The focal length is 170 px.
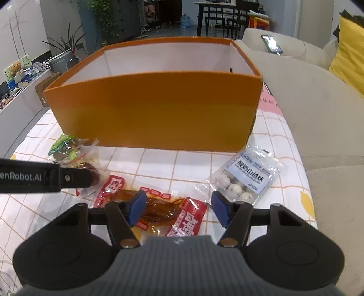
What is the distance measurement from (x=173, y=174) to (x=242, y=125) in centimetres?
10.3

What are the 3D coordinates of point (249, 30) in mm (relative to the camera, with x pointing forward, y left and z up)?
(768, -420, 749)

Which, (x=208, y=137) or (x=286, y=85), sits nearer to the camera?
(x=208, y=137)

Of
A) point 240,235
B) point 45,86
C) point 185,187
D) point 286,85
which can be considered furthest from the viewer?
point 45,86

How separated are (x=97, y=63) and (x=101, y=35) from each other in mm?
2999

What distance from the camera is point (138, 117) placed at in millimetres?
197

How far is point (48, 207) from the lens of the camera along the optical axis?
182 millimetres

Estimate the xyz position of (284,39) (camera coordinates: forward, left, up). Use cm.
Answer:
(68.1, -60.8, 67.2)

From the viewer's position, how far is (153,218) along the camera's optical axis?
164 millimetres

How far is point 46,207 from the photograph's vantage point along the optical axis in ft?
0.593

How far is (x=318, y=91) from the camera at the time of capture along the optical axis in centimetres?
37.2

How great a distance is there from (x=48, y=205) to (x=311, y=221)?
35.3cm

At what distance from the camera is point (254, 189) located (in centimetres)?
17.4

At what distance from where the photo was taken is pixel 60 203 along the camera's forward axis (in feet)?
0.615

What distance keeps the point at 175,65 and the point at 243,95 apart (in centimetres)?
23.8

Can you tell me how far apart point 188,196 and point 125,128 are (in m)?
0.117

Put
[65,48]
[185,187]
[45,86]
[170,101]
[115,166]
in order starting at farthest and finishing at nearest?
[65,48]
[45,86]
[115,166]
[185,187]
[170,101]

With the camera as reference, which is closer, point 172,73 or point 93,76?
point 172,73

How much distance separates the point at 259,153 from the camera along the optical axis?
223 mm

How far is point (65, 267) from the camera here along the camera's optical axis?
3.6 centimetres

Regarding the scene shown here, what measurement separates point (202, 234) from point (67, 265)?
0.145 meters

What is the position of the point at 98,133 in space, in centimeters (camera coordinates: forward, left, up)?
(22.5, 11.6, 3.0)

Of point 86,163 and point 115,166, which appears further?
point 115,166
